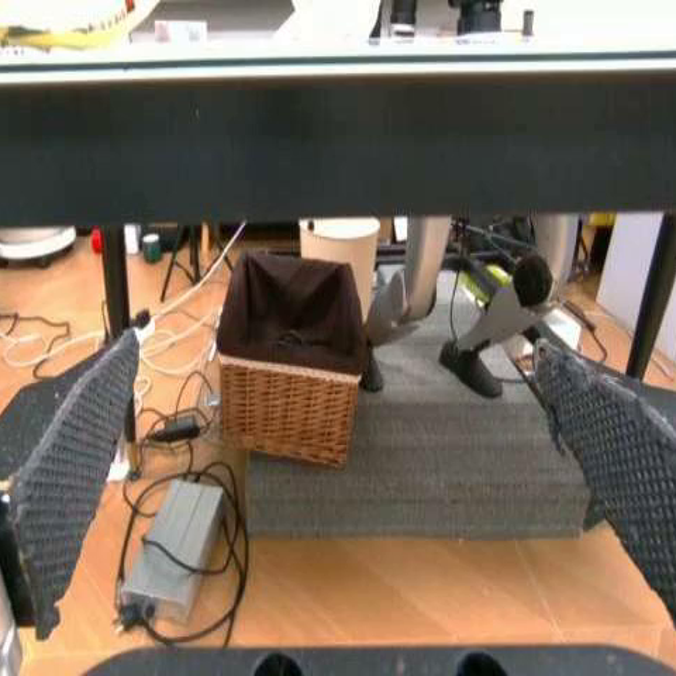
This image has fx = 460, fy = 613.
The wicker basket located at (288, 411) — depth? Give it in metres. Return JSON.
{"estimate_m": 0.991}
Estimate the physical length of the wicker basket located at (288, 411) from the picture. Give it in metres. Return JSON.
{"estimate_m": 0.284}
